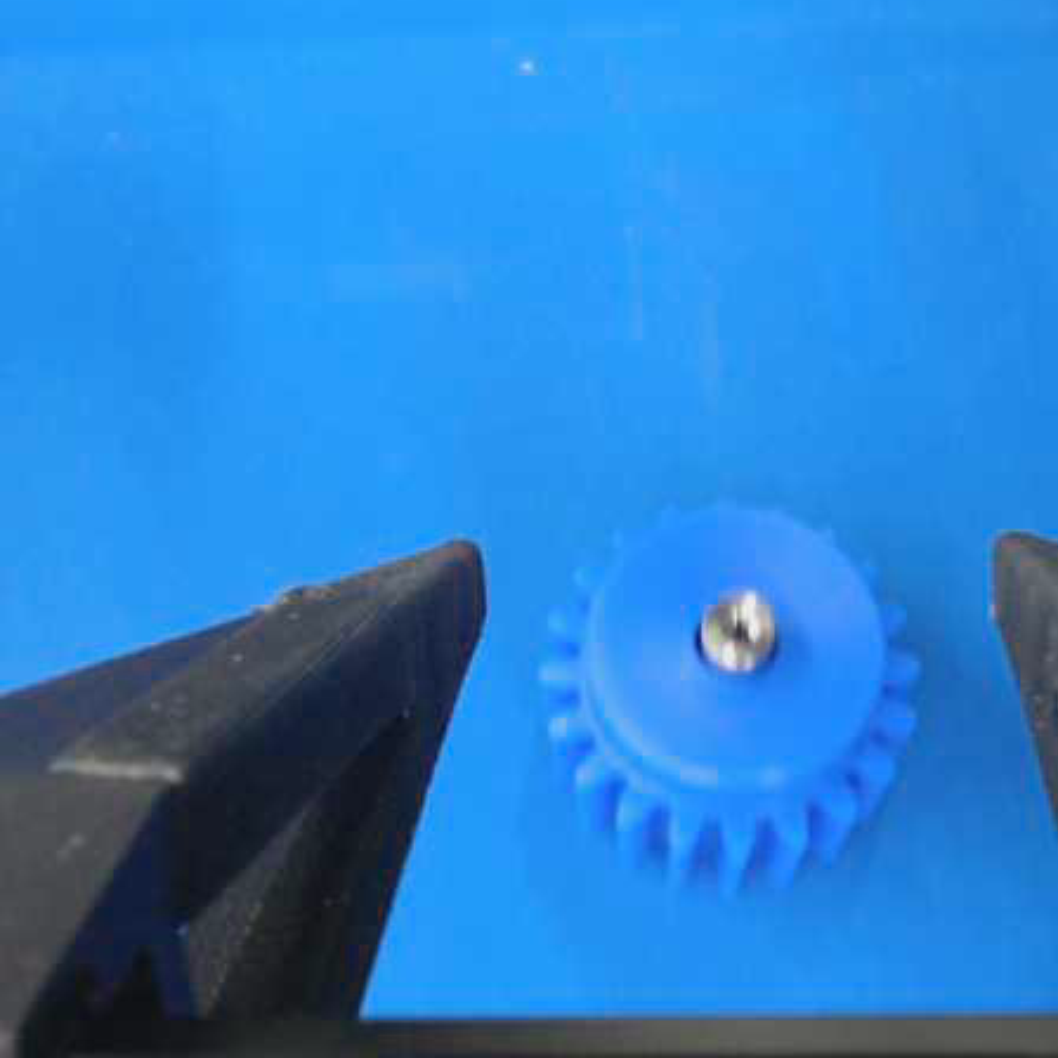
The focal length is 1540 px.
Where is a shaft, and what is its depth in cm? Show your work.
Position in the image: (738, 629)
Opposite edges: (712, 659), (765, 606)
Apparent span = sqrt((765 - 712)**2 + (659 - 606)**2) = 75 px
Actual span ~ 1.2 cm
Depth = focal length * actual span / apparent span = 1540 * 1.2 / 75 = 24.6 cm
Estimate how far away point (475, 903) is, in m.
0.266
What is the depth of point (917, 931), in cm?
27.0
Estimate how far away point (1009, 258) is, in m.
0.329
